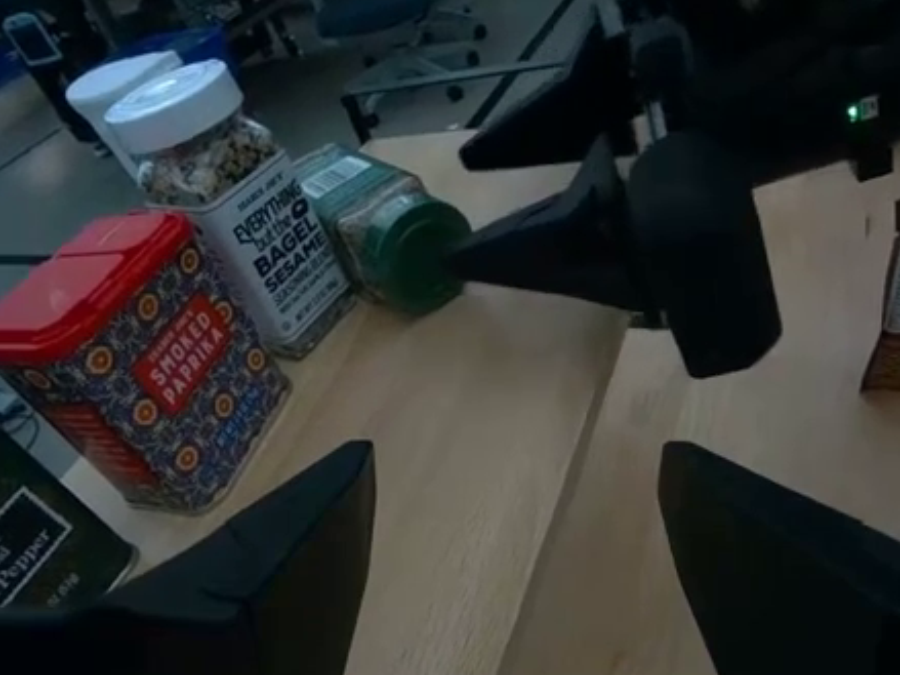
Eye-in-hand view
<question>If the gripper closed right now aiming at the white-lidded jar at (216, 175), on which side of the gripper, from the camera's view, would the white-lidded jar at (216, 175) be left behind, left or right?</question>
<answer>left</answer>
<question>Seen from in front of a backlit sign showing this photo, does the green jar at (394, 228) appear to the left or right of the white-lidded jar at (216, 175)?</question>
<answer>right</answer>
